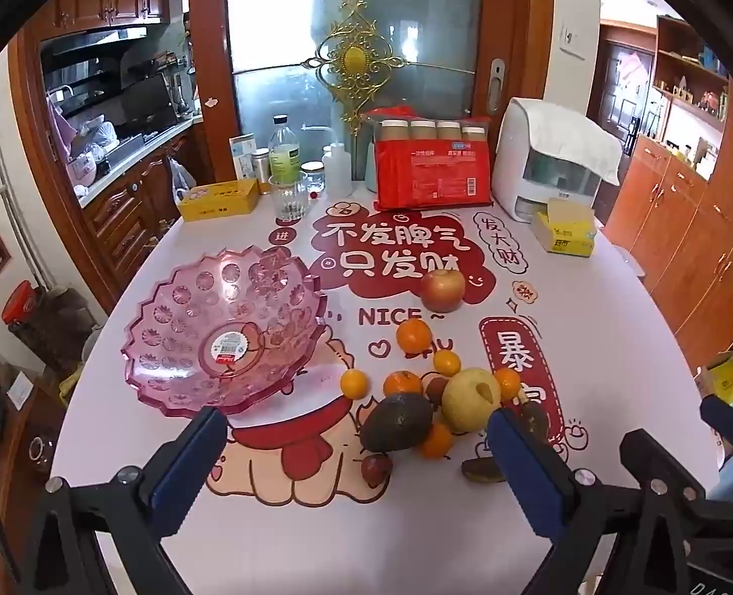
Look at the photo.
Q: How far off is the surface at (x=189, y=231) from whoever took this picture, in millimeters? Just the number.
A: 611
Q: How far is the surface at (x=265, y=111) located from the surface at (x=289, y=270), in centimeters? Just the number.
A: 53.4
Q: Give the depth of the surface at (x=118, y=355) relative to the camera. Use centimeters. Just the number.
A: 37.0
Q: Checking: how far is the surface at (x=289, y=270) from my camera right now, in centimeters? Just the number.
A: 42.0
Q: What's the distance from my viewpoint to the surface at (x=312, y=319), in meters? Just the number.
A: 0.358
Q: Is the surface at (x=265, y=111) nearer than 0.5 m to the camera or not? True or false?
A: false
